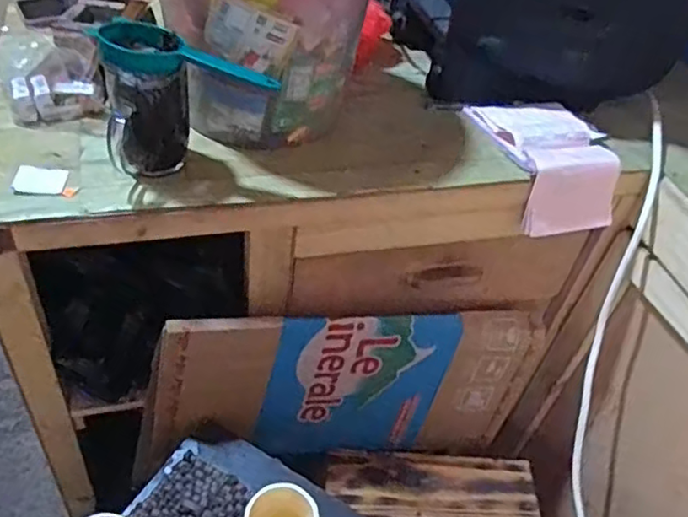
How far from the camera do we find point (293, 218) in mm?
700

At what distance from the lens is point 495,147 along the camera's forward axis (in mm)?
785

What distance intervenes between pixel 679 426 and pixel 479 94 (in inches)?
19.51

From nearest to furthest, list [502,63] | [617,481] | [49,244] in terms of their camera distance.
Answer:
[49,244]
[502,63]
[617,481]

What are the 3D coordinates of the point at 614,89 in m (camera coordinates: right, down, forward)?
(0.351, -0.219, 0.859)

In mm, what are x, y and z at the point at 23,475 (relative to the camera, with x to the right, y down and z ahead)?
(-762, 514, 1442)

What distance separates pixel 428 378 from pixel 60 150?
1.816ft

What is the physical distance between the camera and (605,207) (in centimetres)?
78.3

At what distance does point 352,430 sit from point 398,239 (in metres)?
0.31

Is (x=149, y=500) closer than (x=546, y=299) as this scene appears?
Yes

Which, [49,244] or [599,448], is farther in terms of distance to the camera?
[599,448]

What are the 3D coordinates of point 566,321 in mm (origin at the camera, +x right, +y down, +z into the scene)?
(332, 96, 973)

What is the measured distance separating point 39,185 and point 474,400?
2.130 feet

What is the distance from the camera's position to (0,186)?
623mm

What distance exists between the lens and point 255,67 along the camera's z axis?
0.66 meters

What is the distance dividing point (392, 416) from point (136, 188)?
0.49 m

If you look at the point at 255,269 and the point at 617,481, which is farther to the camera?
the point at 617,481

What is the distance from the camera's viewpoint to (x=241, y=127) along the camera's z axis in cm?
72.1

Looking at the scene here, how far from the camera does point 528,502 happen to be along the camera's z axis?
901mm

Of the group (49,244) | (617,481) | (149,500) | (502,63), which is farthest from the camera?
(617,481)

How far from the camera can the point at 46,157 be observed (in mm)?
682

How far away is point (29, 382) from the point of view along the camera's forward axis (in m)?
0.74

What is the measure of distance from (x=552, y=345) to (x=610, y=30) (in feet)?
1.51
